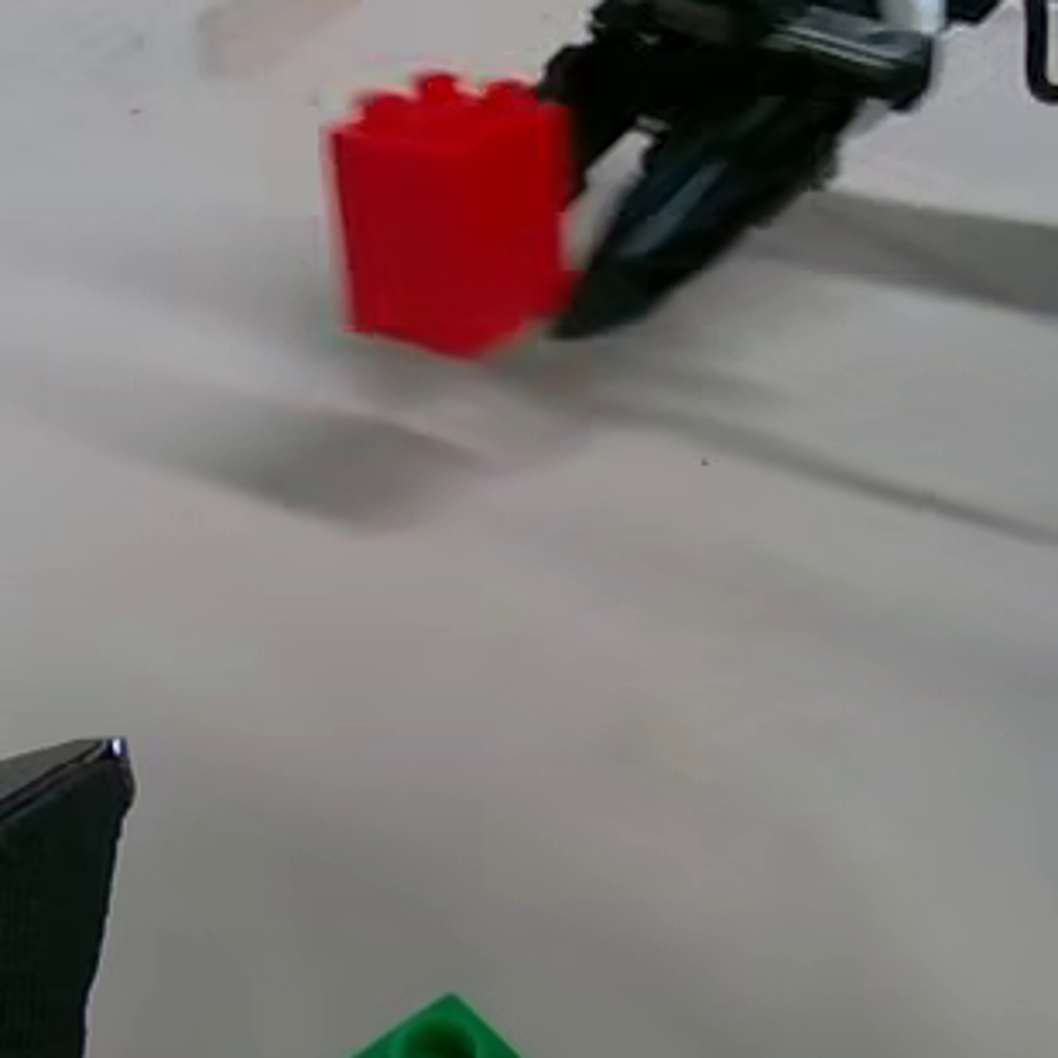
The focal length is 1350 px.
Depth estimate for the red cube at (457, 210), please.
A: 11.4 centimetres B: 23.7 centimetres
B
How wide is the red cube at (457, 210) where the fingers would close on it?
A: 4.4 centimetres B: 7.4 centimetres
A
